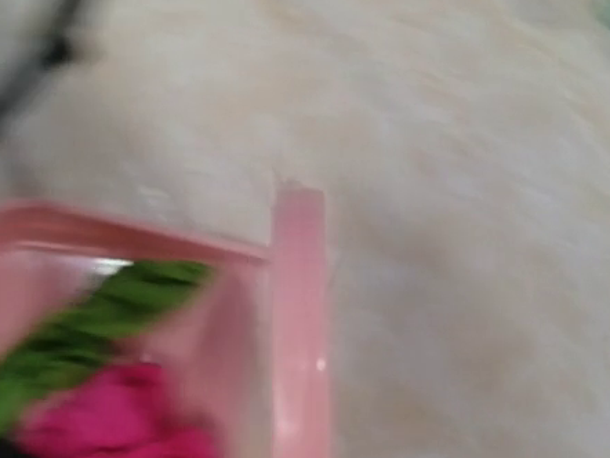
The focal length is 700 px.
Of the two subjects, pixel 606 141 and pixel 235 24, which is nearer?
pixel 235 24

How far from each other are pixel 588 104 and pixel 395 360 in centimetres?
18.1

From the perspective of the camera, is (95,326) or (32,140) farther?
(32,140)

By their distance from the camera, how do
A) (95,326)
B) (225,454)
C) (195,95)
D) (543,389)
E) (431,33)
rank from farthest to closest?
(431,33), (543,389), (195,95), (225,454), (95,326)

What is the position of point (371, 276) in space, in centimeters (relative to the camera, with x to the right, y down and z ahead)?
(2.8, 2.0, 29.8)

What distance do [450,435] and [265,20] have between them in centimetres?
20.1

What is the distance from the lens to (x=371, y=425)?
0.284 metres

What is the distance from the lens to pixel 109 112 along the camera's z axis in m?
0.278

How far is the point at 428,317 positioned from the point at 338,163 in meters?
0.078

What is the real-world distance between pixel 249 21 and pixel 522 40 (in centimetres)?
14.7

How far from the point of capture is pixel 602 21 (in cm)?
37.7

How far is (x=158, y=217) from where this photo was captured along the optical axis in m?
0.275

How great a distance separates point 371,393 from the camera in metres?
0.287

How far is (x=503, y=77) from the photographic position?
1.134ft

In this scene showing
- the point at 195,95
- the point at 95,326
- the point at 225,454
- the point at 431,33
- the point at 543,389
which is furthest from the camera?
the point at 431,33

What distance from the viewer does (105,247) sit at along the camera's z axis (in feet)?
0.847

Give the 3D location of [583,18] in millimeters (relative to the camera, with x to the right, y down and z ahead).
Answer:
(157, -119, 374)

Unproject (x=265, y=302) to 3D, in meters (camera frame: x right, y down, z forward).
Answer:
(-0.016, 0.030, 0.281)

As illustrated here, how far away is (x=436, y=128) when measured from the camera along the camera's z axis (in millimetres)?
326

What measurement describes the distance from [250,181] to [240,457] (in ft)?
0.365

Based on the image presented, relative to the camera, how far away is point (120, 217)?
0.885ft

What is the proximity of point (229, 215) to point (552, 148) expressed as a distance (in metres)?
0.171

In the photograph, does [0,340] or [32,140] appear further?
[32,140]
